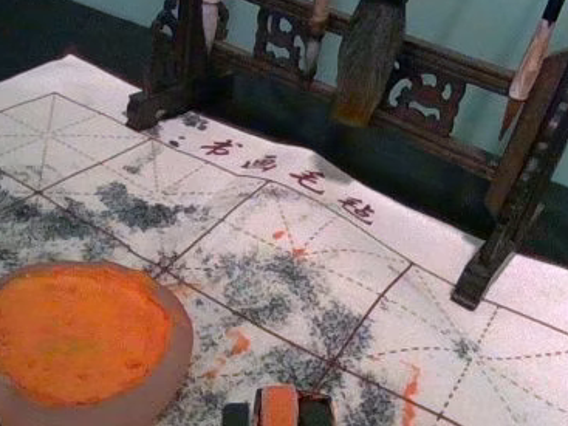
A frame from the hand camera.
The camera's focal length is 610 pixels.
Give the depth of the spot at (477,137) relative to the camera. [cm]

45.0 cm

Give the depth of the spot at (198,248) relative to the camera. [cm]

32.9 cm

Give the depth of the spot at (223,305) relative to the camera. [cm]

30.1 cm

Give the depth of the spot at (330,51) relative to the camera. [cm]

45.7 cm

Give the depth of the spot at (341,243) relative to the camera. [cm]

33.8 cm

Give the depth of the spot at (61,392) relative to the camera. [cm]

22.6 cm

Estimate how far from the lens the spot at (161,158) is. [cm]

40.3 cm

